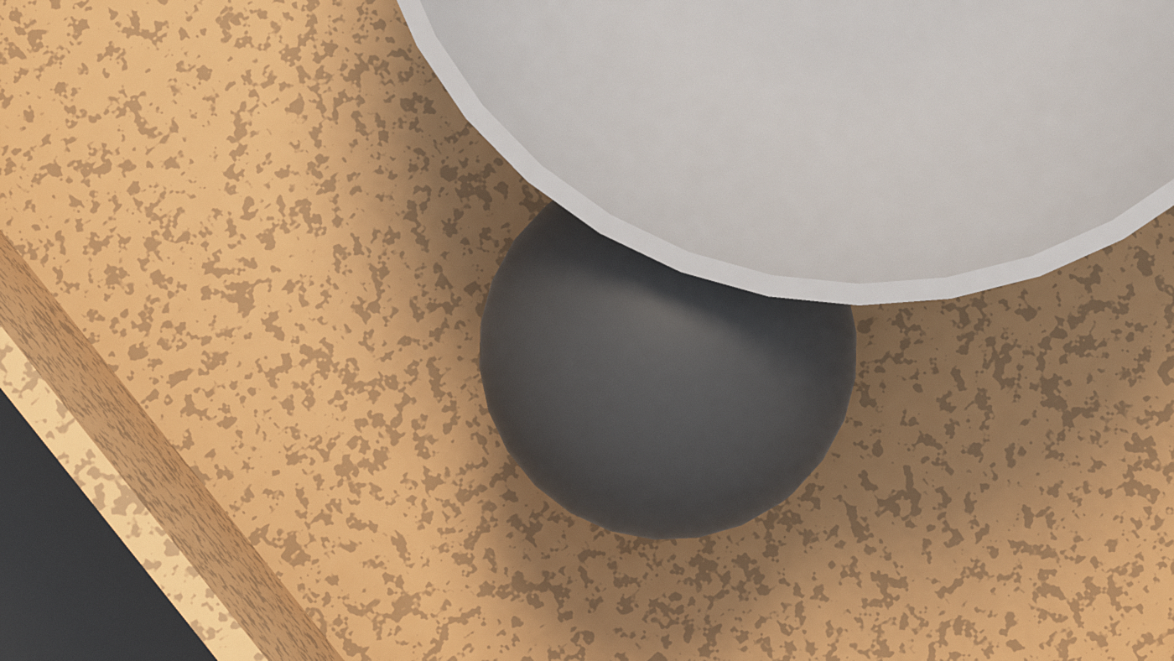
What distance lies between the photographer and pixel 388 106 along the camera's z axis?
0.45 meters

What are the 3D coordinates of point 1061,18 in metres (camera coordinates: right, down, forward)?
(0.070, -0.046, 0.412)

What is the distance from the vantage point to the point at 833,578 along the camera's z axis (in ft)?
1.47

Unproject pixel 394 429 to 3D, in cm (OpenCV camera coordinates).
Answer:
(-3.1, 1.6, 44.8)

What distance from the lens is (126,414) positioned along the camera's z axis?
425 mm

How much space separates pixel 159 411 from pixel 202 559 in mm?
65

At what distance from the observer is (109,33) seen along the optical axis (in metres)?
0.45

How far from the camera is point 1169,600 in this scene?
1.466ft

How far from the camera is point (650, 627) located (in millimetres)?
446

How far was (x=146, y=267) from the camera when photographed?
449 mm

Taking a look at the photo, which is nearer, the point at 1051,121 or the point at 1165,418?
the point at 1051,121

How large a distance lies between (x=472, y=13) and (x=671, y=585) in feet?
0.34

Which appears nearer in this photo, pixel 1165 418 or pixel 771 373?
pixel 771 373

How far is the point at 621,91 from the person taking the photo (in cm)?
40.9

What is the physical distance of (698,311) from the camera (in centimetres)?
39.3

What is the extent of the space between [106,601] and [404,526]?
0.05m

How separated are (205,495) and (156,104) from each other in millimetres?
64

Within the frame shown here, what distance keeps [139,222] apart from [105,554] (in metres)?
0.05

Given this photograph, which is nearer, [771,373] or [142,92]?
[771,373]

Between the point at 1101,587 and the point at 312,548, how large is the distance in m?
0.13

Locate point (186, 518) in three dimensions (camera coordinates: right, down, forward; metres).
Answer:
(-0.058, 0.027, 0.402)
